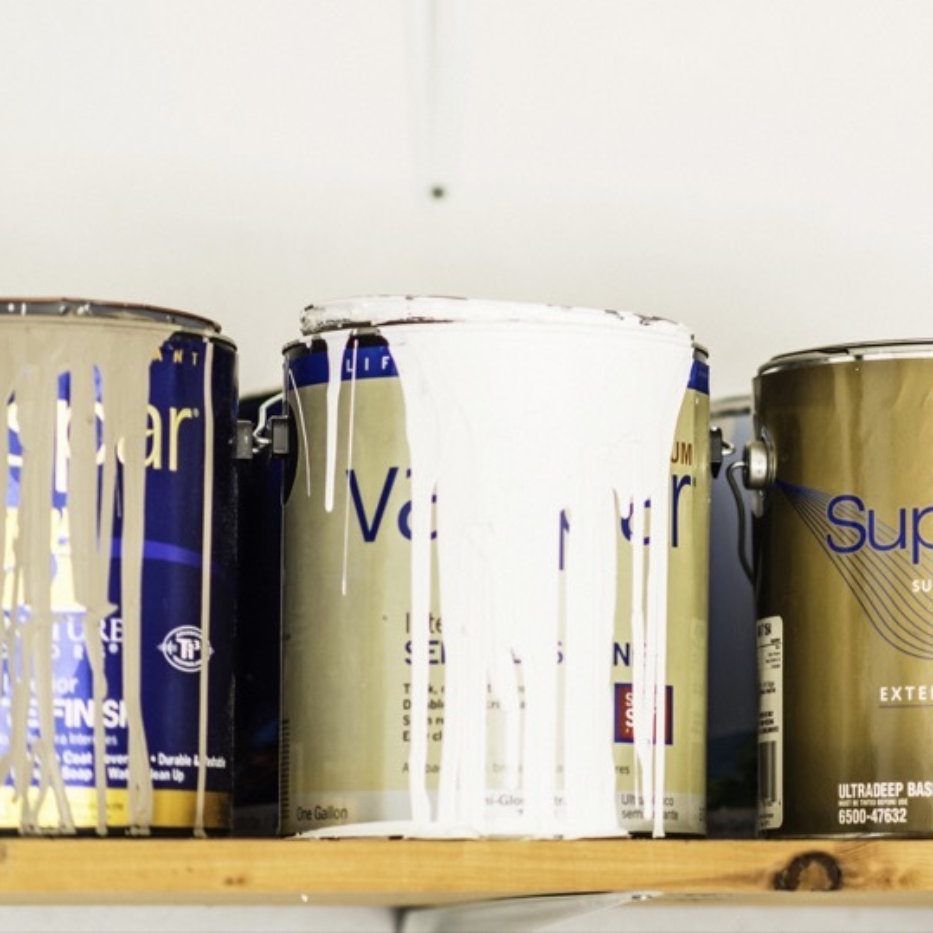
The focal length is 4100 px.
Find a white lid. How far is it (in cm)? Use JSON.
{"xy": [469, 314], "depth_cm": 158.3}
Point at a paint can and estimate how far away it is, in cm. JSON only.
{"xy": [495, 572], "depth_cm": 157.1}
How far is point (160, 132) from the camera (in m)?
1.88
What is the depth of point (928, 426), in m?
1.64
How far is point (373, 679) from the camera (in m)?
1.56
